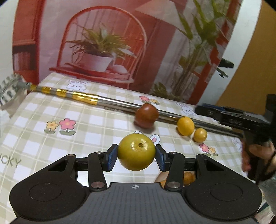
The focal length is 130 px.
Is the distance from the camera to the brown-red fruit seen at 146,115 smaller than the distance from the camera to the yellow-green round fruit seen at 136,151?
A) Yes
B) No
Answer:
B
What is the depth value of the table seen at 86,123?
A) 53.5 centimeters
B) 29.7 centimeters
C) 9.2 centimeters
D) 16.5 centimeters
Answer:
B
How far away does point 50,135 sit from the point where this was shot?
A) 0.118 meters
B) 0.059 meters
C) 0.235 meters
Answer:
C
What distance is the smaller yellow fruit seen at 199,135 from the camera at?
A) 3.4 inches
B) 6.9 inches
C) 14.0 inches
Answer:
C
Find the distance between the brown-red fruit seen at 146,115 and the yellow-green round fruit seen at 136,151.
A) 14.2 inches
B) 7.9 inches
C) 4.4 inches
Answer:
B
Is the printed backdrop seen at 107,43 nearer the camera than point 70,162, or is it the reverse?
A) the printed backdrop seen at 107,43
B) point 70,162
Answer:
B
